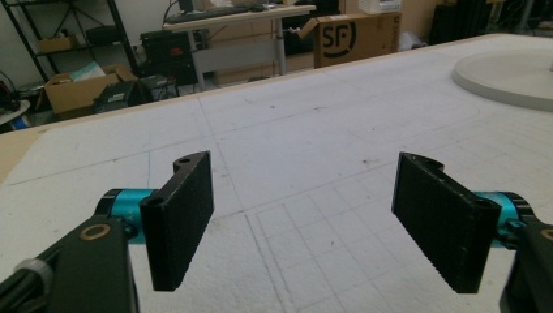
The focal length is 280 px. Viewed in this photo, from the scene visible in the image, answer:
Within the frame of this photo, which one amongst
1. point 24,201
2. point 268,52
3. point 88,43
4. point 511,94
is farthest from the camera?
point 88,43

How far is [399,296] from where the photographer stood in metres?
0.134

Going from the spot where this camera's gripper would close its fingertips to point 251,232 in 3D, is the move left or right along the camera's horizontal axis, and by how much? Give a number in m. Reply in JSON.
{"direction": "left", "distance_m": 0.026}

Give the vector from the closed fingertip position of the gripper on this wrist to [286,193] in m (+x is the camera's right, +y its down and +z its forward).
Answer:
(-0.003, 0.020, 0.093)

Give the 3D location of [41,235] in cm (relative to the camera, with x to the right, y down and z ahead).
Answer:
(-16.3, 5.5, 19.5)

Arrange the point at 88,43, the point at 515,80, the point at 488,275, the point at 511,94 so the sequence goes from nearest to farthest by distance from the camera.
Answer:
the point at 488,275 → the point at 511,94 → the point at 515,80 → the point at 88,43

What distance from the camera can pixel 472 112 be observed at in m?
0.283

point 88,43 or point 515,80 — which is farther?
point 88,43

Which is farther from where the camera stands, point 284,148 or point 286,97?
point 286,97

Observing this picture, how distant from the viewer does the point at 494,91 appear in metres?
0.300

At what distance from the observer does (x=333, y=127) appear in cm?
28.7

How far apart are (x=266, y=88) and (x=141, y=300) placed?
0.325 meters

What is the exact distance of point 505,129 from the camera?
25.0 centimetres

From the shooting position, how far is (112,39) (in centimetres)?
241.5

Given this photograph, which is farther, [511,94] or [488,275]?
[511,94]

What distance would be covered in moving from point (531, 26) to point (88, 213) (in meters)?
4.015

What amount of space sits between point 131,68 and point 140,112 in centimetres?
247.4

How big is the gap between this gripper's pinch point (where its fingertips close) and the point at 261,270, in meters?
0.070

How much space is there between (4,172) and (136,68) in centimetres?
247.7

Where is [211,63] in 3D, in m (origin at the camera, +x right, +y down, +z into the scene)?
(-0.416, -0.600, 1.816)

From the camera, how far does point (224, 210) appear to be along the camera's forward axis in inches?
7.79

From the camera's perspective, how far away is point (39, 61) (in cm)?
242.5

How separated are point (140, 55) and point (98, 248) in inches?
118.65

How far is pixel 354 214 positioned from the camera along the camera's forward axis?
0.182m

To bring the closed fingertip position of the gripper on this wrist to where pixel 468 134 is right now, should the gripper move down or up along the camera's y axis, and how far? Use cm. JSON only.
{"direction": "up", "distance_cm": 2.7}

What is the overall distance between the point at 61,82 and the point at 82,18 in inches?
34.86

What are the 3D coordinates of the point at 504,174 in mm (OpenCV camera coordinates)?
(162, 12, 200)
